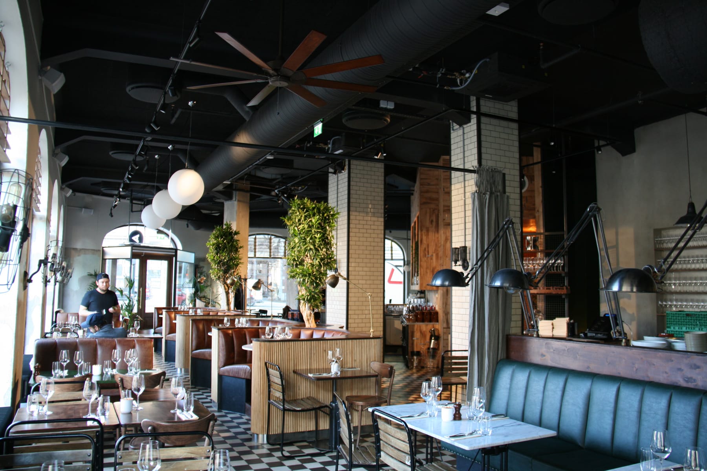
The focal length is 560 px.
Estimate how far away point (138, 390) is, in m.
4.191
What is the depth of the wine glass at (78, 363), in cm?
510.2
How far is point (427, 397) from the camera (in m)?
4.285
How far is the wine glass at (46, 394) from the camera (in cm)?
428.5
